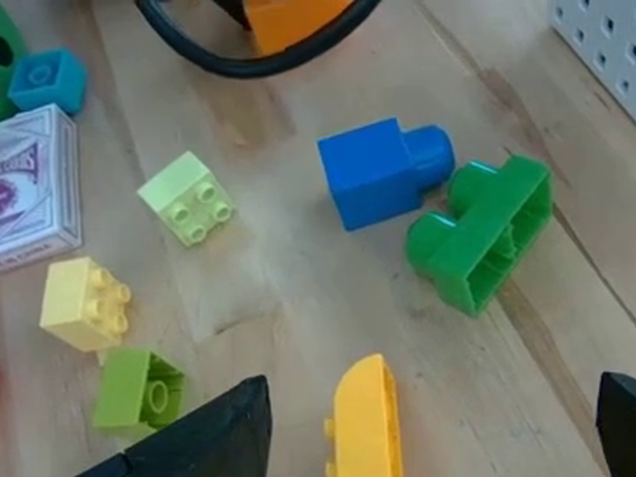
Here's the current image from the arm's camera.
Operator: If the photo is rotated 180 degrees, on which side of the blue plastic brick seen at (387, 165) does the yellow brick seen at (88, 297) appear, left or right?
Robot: Right.
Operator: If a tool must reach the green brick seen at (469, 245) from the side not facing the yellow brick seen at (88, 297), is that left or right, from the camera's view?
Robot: Right.
